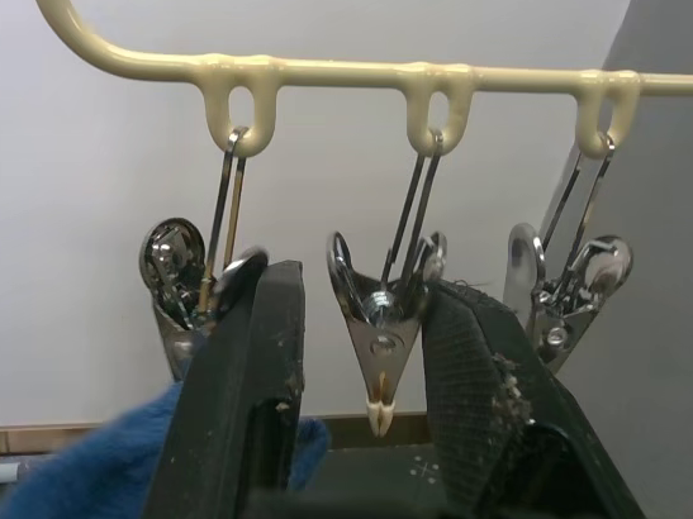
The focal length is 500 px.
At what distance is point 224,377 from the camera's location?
65mm

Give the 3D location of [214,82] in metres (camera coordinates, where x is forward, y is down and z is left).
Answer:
(0.121, -0.044, 0.032)

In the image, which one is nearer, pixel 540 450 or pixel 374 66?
pixel 540 450

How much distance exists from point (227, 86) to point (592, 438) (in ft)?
0.350

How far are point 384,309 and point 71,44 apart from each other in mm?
89

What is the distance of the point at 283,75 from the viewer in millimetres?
119

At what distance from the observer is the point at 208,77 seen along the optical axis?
0.121m

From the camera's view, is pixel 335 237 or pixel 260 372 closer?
pixel 260 372

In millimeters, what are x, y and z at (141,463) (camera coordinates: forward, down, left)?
(107, 44, 44)

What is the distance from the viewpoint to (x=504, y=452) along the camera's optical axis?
6.5 cm

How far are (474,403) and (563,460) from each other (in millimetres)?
13

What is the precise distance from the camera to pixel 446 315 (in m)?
0.089

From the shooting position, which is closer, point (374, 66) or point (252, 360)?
point (252, 360)

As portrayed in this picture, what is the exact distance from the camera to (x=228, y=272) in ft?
0.280

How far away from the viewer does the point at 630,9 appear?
1.831 feet

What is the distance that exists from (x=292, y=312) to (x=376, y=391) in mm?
49

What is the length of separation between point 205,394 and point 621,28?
25.84 inches

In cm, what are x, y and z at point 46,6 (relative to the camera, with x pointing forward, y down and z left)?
(9.9, -5.2, 6.2)

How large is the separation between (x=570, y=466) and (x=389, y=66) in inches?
4.07

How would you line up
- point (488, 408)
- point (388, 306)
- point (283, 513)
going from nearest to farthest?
point (283, 513) < point (488, 408) < point (388, 306)

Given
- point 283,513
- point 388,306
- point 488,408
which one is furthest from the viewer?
point 388,306

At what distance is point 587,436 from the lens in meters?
0.064

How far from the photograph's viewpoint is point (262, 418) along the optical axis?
6.1 cm
